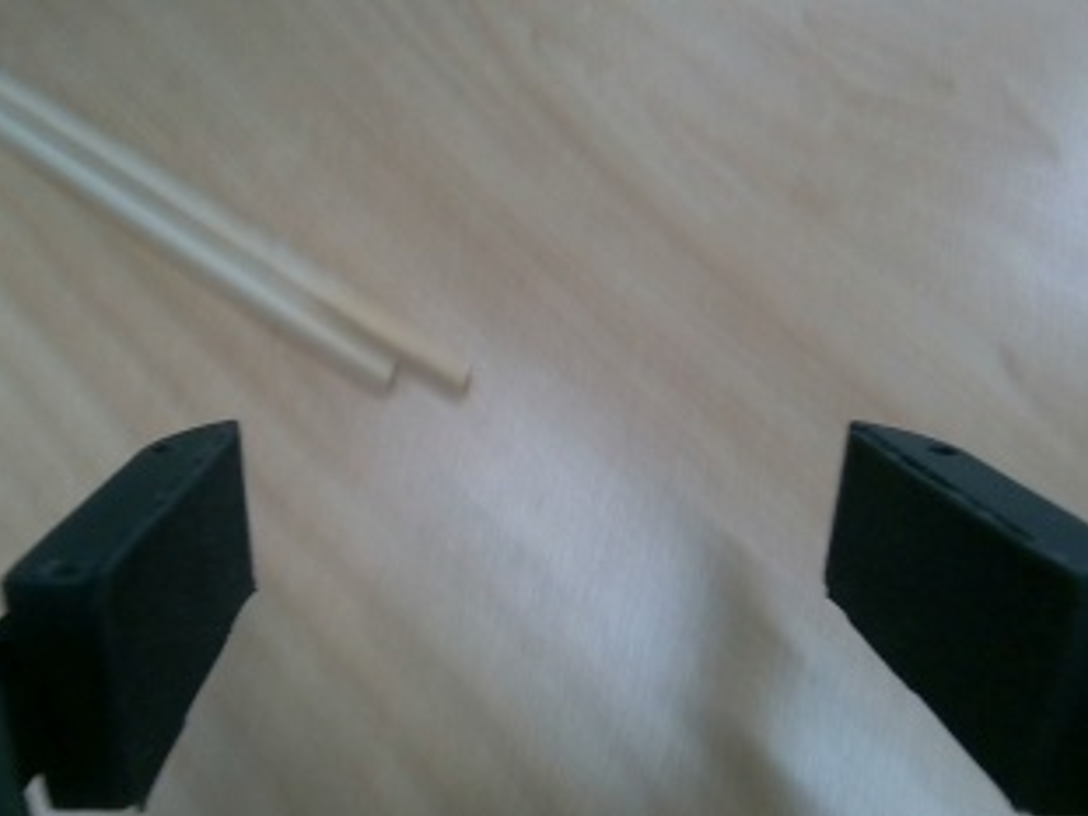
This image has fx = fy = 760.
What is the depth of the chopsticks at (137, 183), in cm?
16.5
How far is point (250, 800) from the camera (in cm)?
11.0
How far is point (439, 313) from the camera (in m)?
0.142
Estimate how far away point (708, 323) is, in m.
0.140
